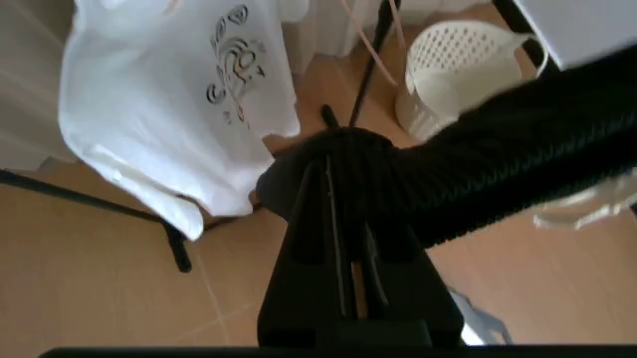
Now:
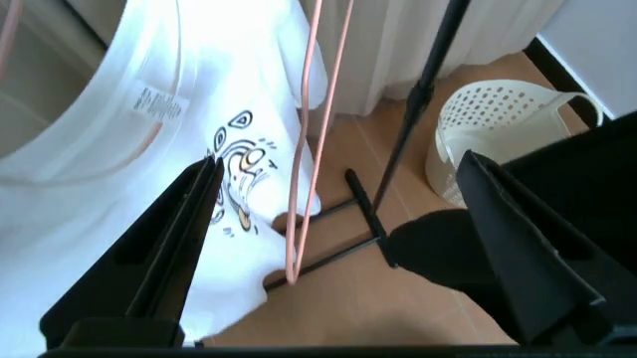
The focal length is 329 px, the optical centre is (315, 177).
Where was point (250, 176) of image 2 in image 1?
[241, 82]
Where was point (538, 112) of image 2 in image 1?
[497, 55]
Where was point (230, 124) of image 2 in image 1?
[229, 17]
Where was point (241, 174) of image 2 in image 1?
[234, 77]
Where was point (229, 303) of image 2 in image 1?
[223, 189]
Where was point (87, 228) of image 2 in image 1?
[134, 59]
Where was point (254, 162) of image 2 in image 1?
[245, 66]
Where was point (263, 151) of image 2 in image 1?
[253, 55]
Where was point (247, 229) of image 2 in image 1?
[242, 119]
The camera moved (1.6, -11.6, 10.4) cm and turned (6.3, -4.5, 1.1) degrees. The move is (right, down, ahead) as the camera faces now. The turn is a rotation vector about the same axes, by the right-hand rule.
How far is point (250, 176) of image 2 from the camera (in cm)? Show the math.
Same point in image 1: (241, 82)
Lens distortion: small
With the camera's turn undone = (241, 82) rotated by (-6.3, 4.5, -1.1) degrees = (268, 122)
Disparity in y = 122 − 176 = -54 px
Pixels from centre = 122 − 177 = -55 px
Depth = (focal length × move down − pixels from centre × move ahead) ÷ disparity = (329 × (-11.6) − (-55) × 10.4) ÷ (-54) = (-3816.4 − (-572)) ÷ (-54) = -3244.4 ÷ (-54) = 60.1 cm
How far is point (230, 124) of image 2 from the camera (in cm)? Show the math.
Same point in image 1: (229, 17)
Lens distortion: small
With the camera's turn undone = (229, 17) rotated by (-6.3, 4.5, -1.1) degrees = (257, 63)
Disparity in y = 63 − 124 = -61 px
Pixels from centre = 63 − 177 = -114 px
Depth = (focal length × move down − pixels from centre × move ahead) ÷ disparity = (329 × (-11.6) − (-114) × 10.4) ÷ (-61) = (-3816.4 − (-1185.6)) ÷ (-61) = -2630.8 ÷ (-61) = 43.1 cm
